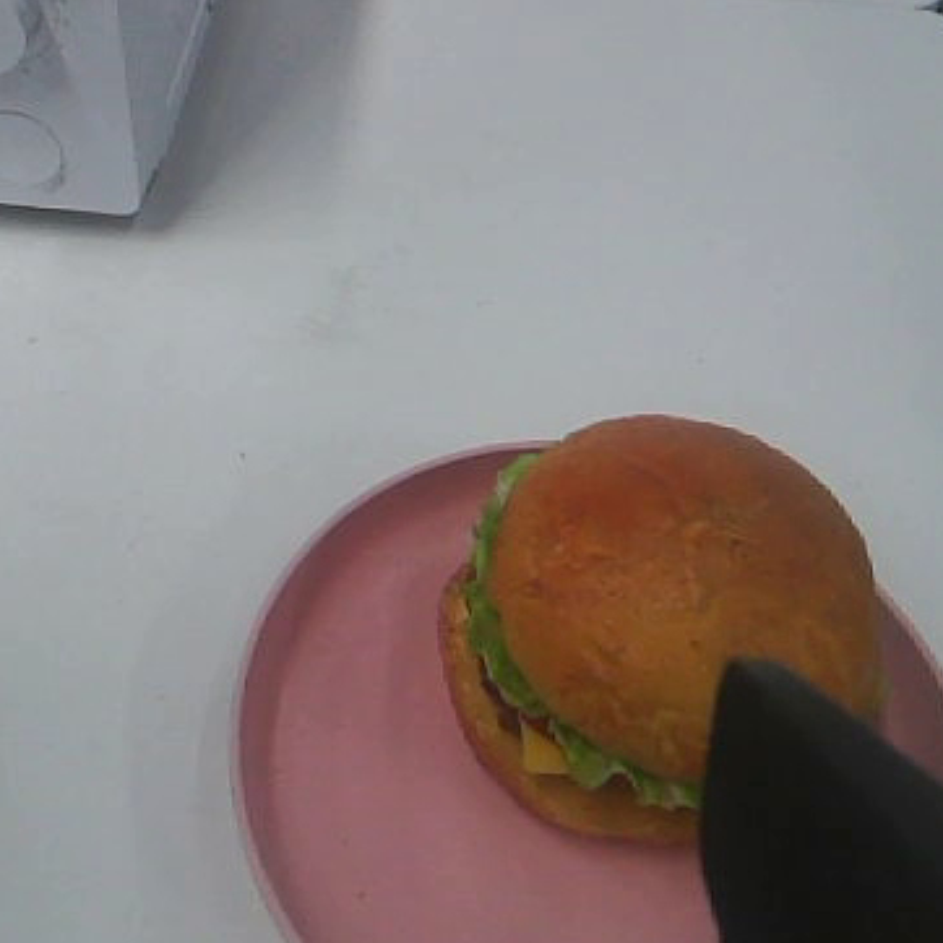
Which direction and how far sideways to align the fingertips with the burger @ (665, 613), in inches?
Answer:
3.1 to the right
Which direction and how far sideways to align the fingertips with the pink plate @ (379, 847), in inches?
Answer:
0.4 to the right
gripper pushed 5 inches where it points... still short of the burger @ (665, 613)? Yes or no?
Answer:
Yes
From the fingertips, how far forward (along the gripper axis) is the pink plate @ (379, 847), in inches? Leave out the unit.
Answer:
7.8
